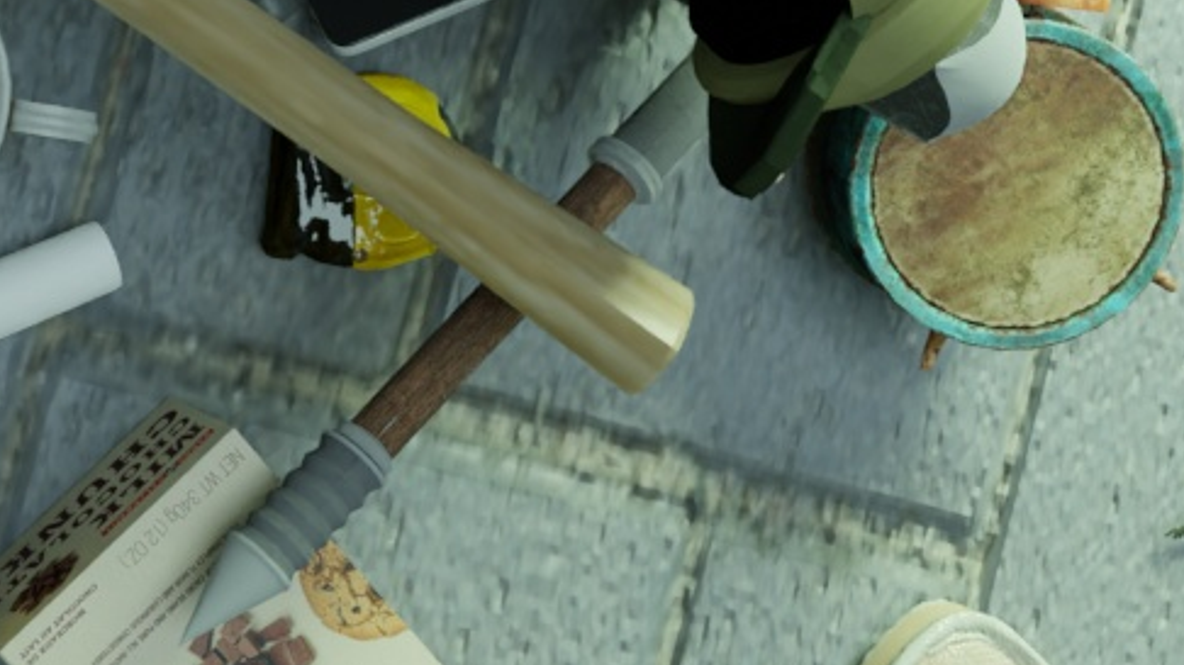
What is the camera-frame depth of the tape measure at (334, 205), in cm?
73.3
